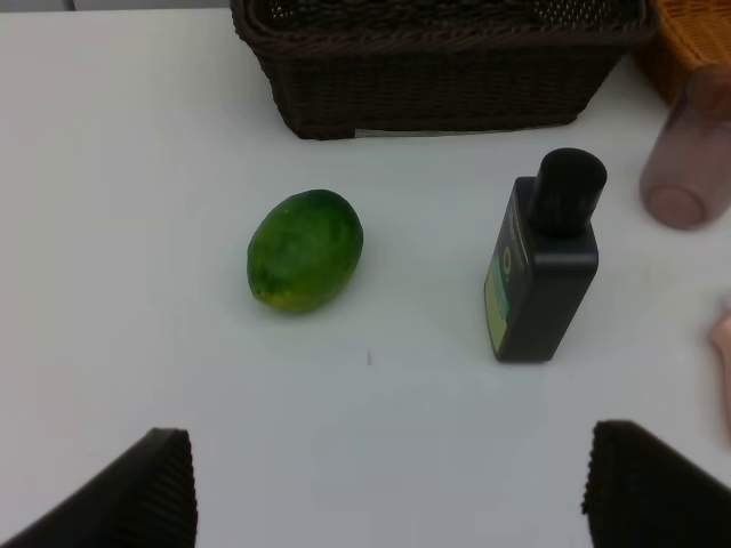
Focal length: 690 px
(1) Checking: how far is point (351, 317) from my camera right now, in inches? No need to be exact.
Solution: The camera is 17 inches from point (351, 317).
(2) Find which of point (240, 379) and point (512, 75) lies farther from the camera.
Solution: That's point (512, 75).
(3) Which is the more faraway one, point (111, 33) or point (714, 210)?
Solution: Point (111, 33), by depth.
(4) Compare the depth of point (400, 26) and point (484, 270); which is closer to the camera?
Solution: Point (484, 270).
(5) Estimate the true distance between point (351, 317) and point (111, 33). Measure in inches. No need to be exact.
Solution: I'd say 14 inches.
